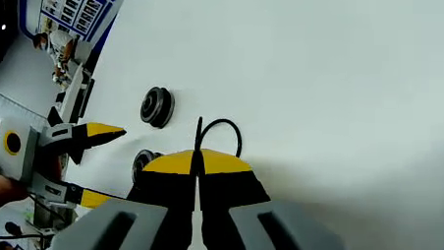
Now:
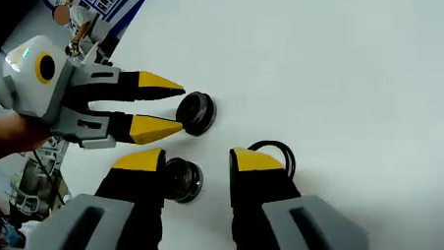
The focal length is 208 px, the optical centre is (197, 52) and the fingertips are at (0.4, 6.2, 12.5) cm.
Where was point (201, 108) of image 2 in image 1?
[158, 101]
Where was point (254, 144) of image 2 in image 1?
[207, 125]
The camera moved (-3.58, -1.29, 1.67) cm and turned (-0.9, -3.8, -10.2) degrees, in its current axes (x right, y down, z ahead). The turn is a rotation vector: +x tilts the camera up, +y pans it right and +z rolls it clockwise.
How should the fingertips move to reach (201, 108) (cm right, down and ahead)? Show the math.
Match in image 1: (158, 101)
Lens distortion: small
Without the rotation = (158, 101) rotated by (0.9, 3.8, 10.2) degrees = (165, 91)
Shift in x = 165 - 201 = -36 px
Pixels from centre = 165 - 197 = -32 px
Depth = (focal length * move right - pixels from centre * move ahead) / shift = (208 * (-3.58) - (-32) * 1.67) / (-36) = (-744.64 - (-53.44)) / (-36) = -691.2 / (-36) = 19.2 cm
Right of the camera = (x - centre x) * depth / focal length = (201 - 197) * 19.2 / 208 = 0.4 cm
Down from the camera = (y - centre y) * depth / focal length = (108 - 52) * 19.2 / 208 = 5.2 cm
Offset = (right, down, depth) - fingertips = (0.4, 5.2, 19.2) - (0.4, 6.2, 12.5) = (0.0, -1.0, 6.7) cm
Would the fingertips close on that exact spot? no
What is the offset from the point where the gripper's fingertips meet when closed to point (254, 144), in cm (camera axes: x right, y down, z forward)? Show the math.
Match in image 1: (207, 125)
Lens distortion: too large to triangulate
Depth by eye: about 14.5 cm
Right of the camera: about 4.4 cm
Down from the camera: about 7.0 cm
Offset = (right, down, depth) - fingertips = (4.4, 7.0, 14.5) - (0.4, 6.2, 12.5) = (4.0, 0.8, 2.0) cm
Would the fingertips close on that exact spot? no
